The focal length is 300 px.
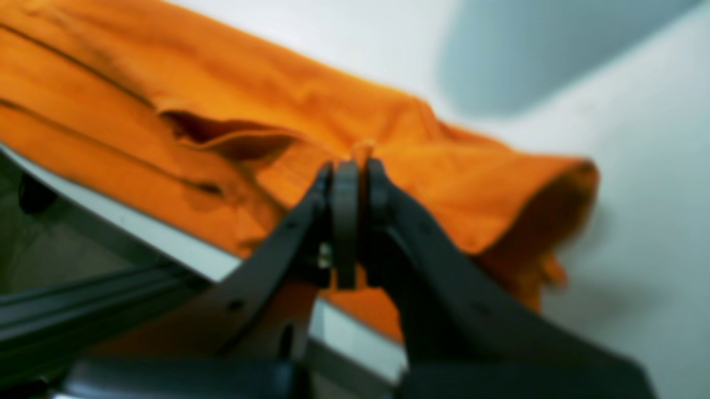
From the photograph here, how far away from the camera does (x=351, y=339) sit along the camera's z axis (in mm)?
201

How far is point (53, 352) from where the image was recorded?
291 mm

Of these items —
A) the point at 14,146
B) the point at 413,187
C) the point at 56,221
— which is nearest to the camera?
the point at 413,187

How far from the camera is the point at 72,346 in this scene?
307 millimetres

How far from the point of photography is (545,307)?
18.4 cm

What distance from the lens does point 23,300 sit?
0.954ft

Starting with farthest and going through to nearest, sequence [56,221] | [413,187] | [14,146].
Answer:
[56,221]
[14,146]
[413,187]

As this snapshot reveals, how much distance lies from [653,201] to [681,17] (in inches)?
4.29

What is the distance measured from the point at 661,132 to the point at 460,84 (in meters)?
0.118

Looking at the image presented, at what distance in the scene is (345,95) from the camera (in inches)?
7.80

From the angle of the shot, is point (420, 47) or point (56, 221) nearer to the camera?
point (420, 47)

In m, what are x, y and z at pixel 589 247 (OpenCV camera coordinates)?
(0.140, 0.029, 0.181)

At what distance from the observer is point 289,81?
0.204 meters

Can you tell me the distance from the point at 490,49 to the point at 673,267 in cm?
16.8

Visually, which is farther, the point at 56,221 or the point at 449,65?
the point at 56,221

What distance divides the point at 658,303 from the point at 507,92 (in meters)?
0.153

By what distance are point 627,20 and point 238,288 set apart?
25.1 cm

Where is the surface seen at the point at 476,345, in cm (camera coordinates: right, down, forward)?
(1.9, 2.3, 4.8)

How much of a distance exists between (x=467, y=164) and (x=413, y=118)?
0.047m

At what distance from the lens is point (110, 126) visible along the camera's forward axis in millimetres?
230

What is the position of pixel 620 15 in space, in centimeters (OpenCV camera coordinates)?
(15.7, -10.9, 17.7)

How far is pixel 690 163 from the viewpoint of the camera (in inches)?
6.76

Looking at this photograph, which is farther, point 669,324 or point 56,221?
point 56,221
